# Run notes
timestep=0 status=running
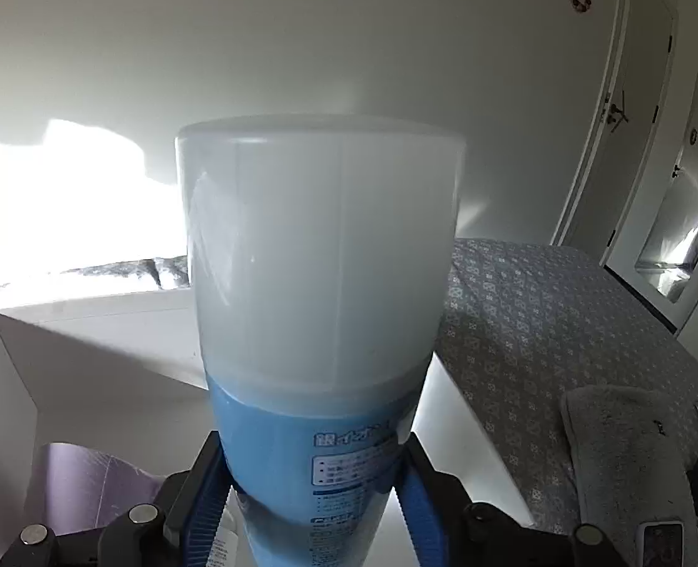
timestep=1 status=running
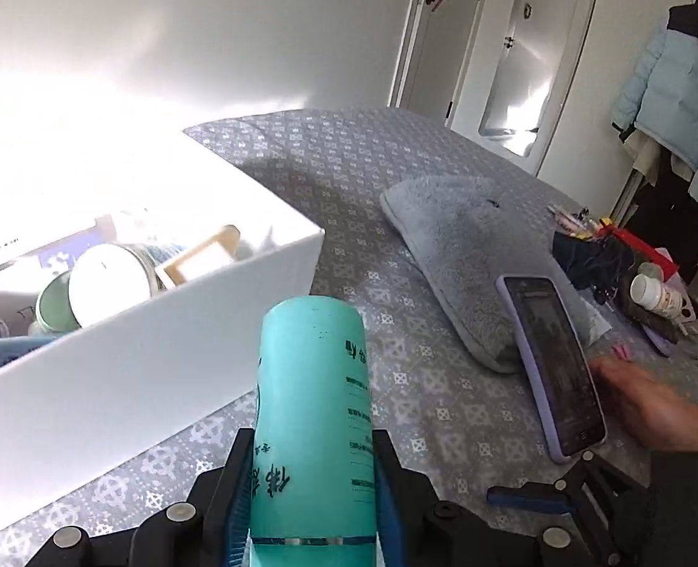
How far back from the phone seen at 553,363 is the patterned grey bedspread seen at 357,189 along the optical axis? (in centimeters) ~18.7 cm
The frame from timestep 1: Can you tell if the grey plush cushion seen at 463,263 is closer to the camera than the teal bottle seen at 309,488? no
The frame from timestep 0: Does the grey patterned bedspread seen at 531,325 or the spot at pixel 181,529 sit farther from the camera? the grey patterned bedspread seen at 531,325
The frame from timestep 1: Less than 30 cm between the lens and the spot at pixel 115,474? yes
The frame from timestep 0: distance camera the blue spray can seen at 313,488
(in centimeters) ~8.0 cm
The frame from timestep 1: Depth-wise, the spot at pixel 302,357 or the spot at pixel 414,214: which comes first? the spot at pixel 302,357
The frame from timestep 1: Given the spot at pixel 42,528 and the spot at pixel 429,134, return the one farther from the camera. the spot at pixel 429,134
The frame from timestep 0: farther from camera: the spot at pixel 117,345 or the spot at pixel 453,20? the spot at pixel 453,20
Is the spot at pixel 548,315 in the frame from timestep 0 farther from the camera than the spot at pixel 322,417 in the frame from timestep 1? yes
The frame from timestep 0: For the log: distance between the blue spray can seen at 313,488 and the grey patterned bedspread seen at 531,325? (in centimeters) ~47.9 cm
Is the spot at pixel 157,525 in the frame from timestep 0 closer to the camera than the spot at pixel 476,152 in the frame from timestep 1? yes
